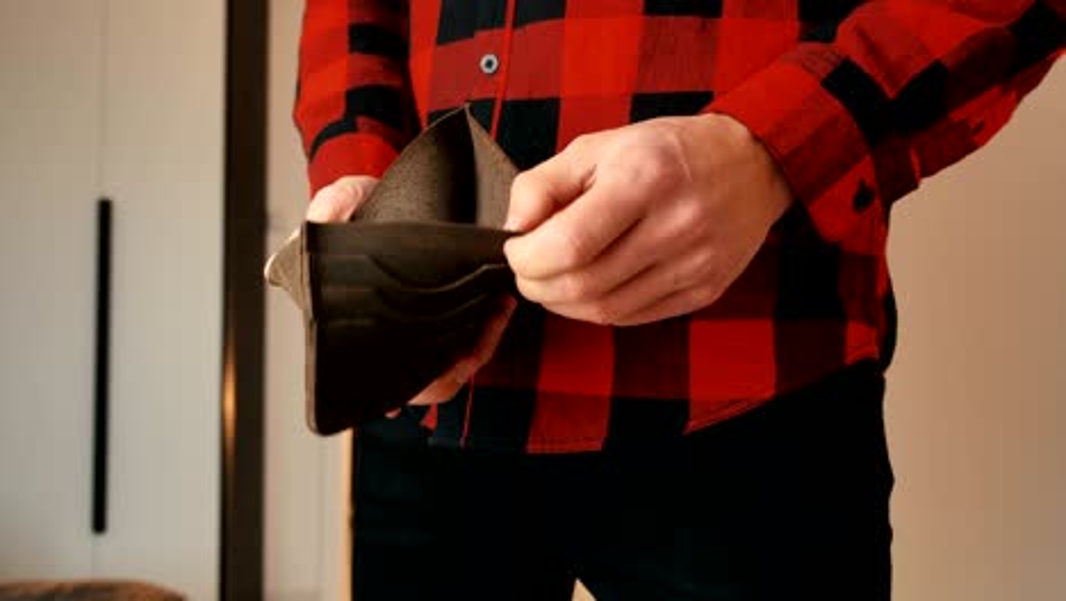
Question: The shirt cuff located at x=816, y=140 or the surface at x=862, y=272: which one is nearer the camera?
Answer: shirt cuff located at x=816, y=140

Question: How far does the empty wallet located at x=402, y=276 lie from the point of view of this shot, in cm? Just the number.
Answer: 46.2

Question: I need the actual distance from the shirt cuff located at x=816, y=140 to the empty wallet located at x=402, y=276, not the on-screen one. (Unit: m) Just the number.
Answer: 0.186

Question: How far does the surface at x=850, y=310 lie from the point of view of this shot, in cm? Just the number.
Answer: 51.7

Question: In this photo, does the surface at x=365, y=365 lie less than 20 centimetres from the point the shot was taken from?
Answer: Nope.

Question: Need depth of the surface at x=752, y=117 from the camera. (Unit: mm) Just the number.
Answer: 449

